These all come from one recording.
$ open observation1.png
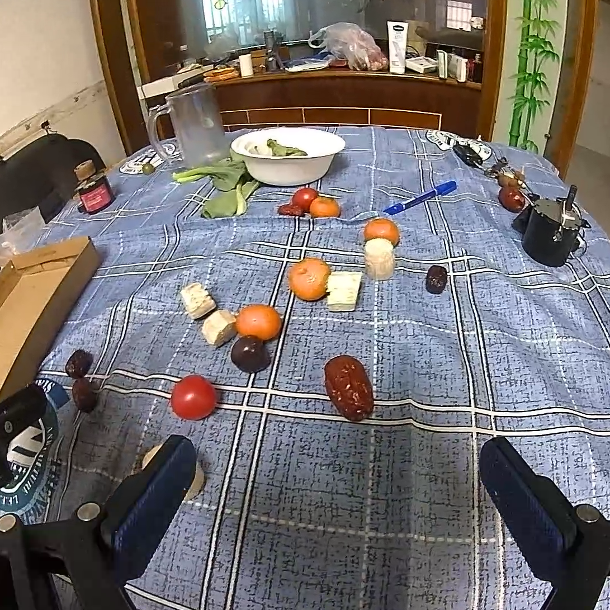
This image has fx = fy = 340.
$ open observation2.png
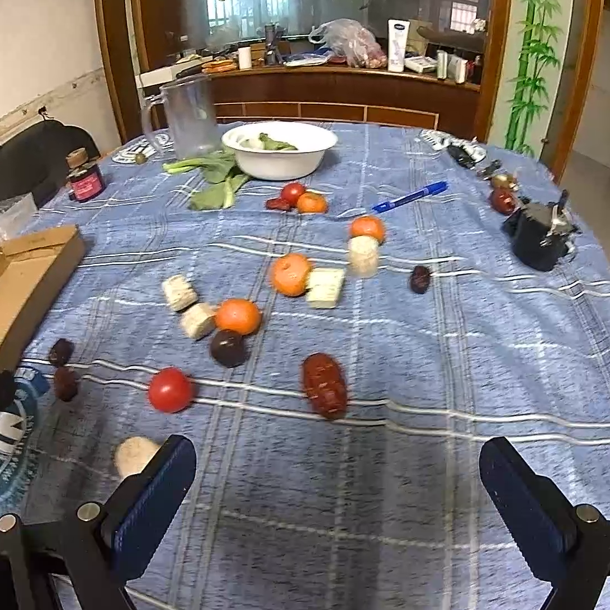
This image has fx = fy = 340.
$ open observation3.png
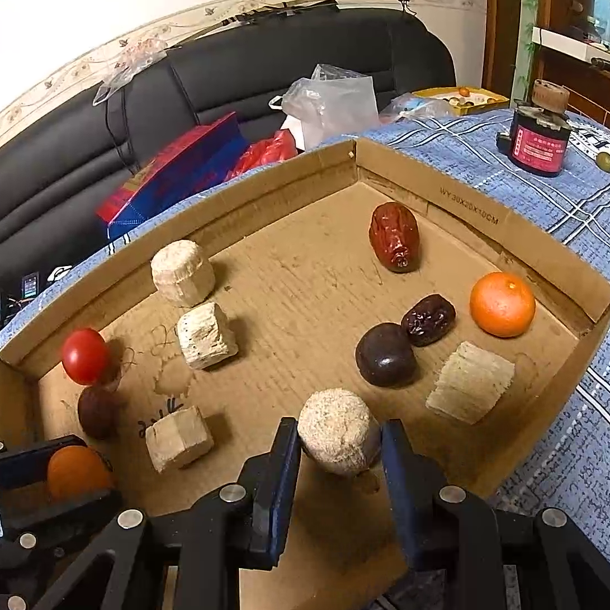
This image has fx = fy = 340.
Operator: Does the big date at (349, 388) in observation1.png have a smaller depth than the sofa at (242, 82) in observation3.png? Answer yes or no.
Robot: Yes.
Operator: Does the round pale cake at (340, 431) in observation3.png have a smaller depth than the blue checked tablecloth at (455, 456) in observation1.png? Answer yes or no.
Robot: Yes.
